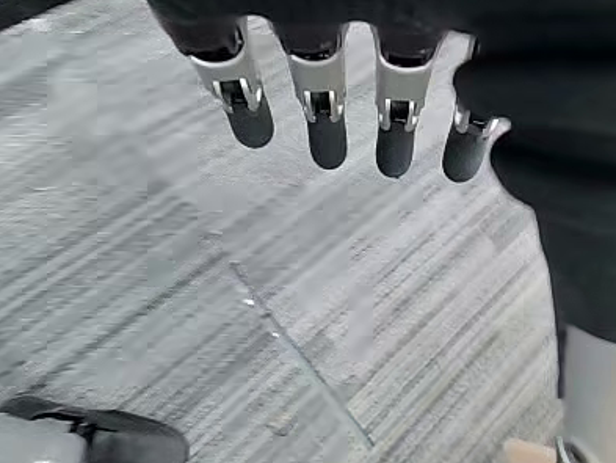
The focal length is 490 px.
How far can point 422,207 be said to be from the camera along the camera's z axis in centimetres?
72.9

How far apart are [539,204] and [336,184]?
0.643 m

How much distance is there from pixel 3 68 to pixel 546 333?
0.810 meters

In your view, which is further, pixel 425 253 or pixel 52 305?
pixel 425 253

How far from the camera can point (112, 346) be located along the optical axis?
565 mm

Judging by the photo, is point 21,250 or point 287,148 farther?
point 287,148

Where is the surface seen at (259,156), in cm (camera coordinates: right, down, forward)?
(-6.1, -9.8, 67.1)

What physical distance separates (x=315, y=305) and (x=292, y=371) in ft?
0.300

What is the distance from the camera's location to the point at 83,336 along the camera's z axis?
1.833 ft

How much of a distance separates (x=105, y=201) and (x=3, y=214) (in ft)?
0.325

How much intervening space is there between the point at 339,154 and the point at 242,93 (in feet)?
0.158

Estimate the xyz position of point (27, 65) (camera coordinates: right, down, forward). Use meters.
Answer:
(-0.312, -0.184, 0.614)

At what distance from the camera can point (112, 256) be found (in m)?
0.588

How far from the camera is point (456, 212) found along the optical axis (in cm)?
74.7

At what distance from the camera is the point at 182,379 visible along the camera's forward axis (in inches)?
22.67

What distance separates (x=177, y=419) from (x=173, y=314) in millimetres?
122

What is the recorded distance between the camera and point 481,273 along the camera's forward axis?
2.413ft

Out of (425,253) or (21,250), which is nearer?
(21,250)

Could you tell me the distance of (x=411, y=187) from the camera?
2.402ft

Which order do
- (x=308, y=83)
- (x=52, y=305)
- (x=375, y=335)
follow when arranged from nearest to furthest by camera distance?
1. (x=308, y=83)
2. (x=52, y=305)
3. (x=375, y=335)

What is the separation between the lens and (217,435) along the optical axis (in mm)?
571

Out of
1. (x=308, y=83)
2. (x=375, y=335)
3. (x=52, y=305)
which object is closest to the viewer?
(x=308, y=83)

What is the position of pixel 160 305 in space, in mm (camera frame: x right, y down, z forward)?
(-171, 88, 589)
